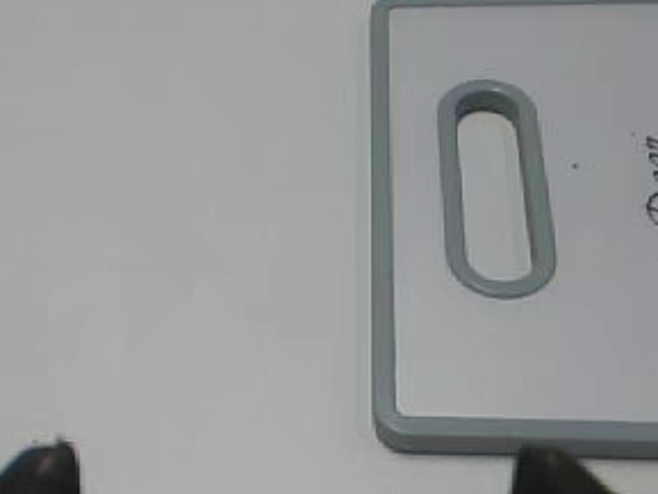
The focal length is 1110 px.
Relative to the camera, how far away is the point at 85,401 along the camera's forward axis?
0.393 m

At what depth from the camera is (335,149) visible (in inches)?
18.33

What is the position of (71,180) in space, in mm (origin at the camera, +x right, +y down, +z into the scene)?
(-107, -27, 460)

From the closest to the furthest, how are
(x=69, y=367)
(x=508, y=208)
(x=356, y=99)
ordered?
1. (x=69, y=367)
2. (x=508, y=208)
3. (x=356, y=99)

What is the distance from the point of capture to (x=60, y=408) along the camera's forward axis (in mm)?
391

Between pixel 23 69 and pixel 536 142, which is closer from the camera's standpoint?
pixel 536 142

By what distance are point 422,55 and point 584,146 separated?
0.085 meters

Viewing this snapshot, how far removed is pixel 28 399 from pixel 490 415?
0.531 ft

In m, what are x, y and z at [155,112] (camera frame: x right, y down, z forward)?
(-0.076, -0.059, 0.483)

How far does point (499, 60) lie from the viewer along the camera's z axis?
493 millimetres

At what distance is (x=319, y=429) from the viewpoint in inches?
15.08

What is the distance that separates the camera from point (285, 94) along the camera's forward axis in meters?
0.487

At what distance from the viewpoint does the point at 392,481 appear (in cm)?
37.0

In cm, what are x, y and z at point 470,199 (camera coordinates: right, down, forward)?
(5.6, -1.9, 44.5)

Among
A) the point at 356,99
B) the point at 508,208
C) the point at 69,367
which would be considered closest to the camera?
the point at 69,367

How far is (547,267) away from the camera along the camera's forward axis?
1.379 ft

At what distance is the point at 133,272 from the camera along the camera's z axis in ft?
1.406

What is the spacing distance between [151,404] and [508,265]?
0.466 ft

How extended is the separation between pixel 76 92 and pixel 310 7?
11.7 centimetres

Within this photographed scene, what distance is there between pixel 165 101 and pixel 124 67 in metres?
0.031

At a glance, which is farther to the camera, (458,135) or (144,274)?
(458,135)

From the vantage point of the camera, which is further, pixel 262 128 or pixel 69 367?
pixel 262 128

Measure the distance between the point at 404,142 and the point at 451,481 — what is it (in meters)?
0.153
